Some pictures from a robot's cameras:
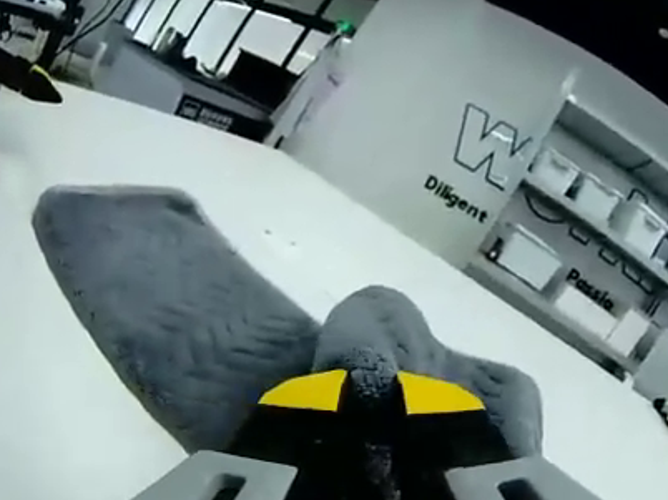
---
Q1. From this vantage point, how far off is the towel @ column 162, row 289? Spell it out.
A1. twenty-two centimetres

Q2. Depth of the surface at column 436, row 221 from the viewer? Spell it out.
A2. two hundred fifty-four centimetres

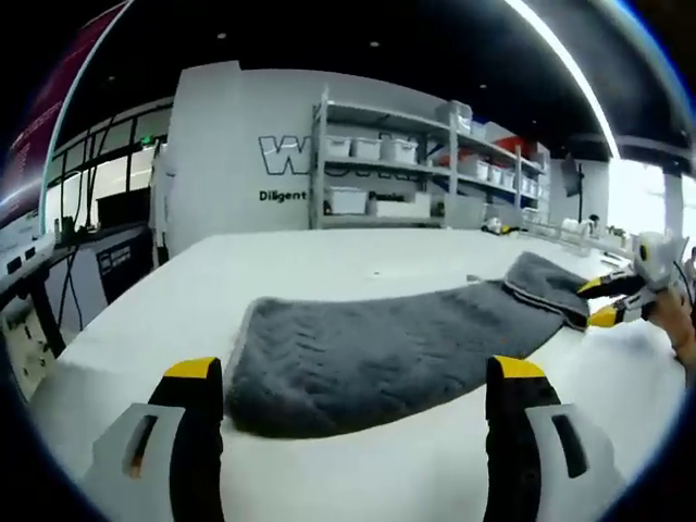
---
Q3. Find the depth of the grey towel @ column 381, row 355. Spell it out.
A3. eighteen centimetres

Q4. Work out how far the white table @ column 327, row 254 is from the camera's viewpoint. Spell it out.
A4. fifty-six centimetres

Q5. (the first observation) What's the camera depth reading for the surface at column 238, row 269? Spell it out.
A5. twenty-nine centimetres

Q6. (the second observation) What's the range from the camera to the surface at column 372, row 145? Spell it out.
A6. two hundred twelve centimetres

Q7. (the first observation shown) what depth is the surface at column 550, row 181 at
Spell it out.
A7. one hundred seventy-nine centimetres

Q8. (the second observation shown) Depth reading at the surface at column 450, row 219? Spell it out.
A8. two hundred seventeen centimetres

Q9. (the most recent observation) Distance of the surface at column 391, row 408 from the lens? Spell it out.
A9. thirteen centimetres

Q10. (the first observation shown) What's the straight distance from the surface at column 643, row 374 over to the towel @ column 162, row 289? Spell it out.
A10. two hundred twelve centimetres

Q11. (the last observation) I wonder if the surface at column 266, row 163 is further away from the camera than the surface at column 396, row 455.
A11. yep

